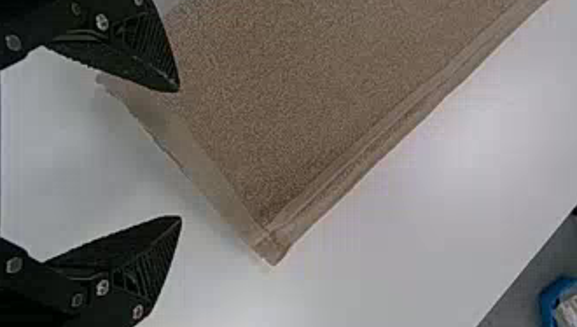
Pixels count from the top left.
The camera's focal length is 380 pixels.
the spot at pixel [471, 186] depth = 13.4 inches
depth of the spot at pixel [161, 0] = 9.2 inches
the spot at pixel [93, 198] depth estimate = 9.5 inches
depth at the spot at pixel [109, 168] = 9.5 inches
